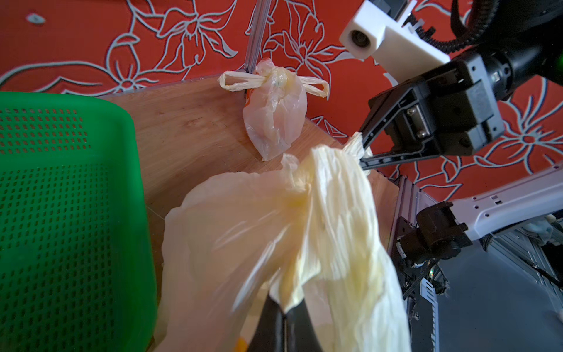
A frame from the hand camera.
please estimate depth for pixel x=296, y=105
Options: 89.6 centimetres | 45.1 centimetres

45.1 centimetres

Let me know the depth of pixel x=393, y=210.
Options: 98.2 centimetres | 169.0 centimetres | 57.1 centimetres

57.1 centimetres

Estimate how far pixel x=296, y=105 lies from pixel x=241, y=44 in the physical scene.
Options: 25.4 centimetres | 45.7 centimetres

45.7 centimetres

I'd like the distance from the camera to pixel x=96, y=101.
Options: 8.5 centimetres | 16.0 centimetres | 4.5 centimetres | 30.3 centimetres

30.3 centimetres

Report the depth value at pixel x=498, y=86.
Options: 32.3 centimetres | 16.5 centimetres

16.5 centimetres

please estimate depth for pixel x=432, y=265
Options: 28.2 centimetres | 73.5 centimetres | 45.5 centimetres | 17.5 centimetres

45.5 centimetres

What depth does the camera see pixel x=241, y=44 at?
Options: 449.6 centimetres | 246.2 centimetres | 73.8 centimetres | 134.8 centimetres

73.8 centimetres

